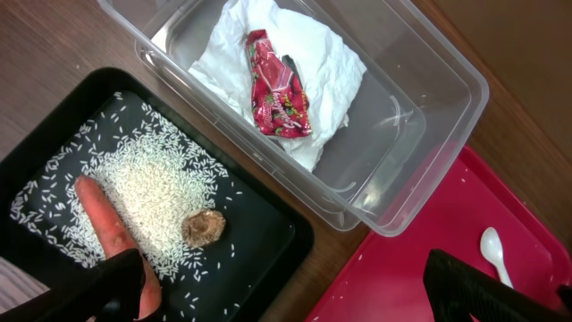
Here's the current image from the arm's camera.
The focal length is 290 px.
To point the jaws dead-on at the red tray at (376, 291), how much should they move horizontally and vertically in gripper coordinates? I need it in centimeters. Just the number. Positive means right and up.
(11.2, -22.9)
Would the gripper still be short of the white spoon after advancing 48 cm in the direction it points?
no
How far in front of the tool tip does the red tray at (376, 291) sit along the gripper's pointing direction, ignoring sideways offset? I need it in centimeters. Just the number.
18.0
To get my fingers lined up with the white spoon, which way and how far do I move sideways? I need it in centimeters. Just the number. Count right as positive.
27.8
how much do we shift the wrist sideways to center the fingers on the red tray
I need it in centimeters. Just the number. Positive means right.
11.2
